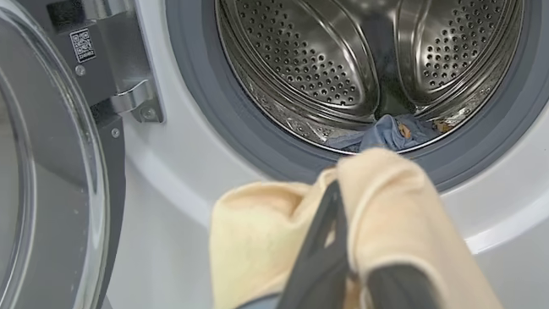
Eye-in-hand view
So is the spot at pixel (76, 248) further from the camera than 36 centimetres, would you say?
No
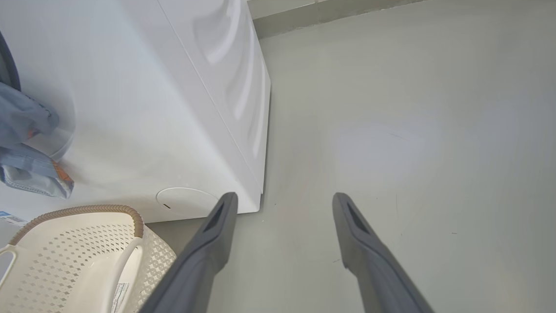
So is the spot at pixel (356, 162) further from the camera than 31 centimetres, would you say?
Yes
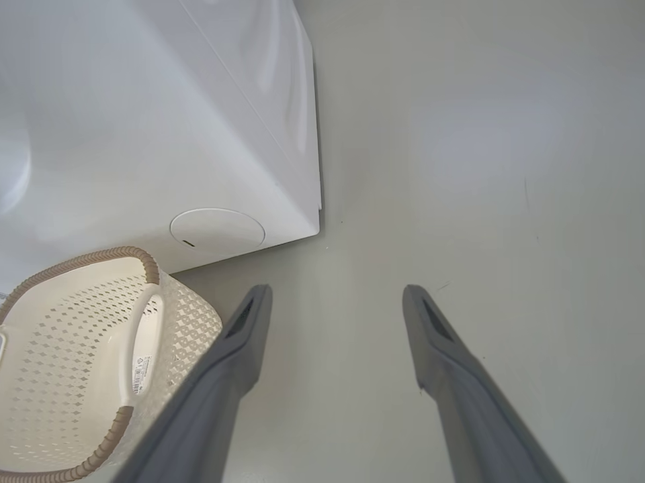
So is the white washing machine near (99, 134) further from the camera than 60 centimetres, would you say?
No
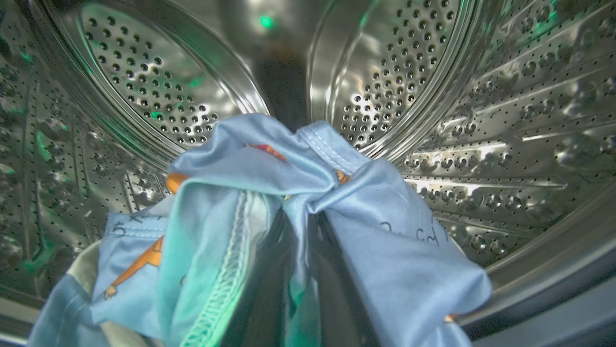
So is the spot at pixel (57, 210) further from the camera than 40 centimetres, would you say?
No
